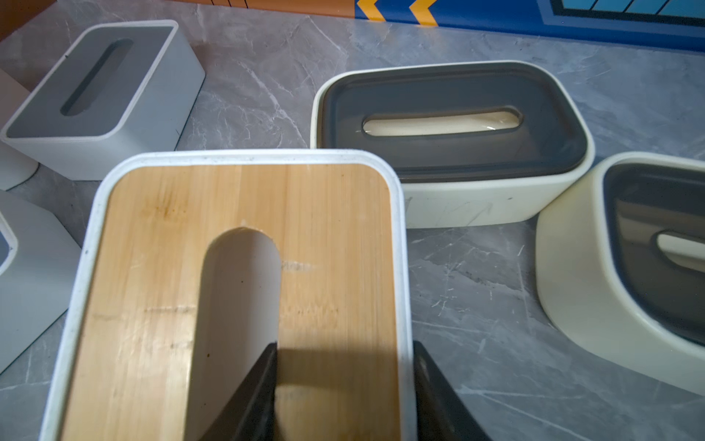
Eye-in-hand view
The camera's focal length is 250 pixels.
**Is there a bamboo-topped box in view?**
Yes.

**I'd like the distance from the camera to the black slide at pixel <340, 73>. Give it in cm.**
I can't find the black slide in this picture.

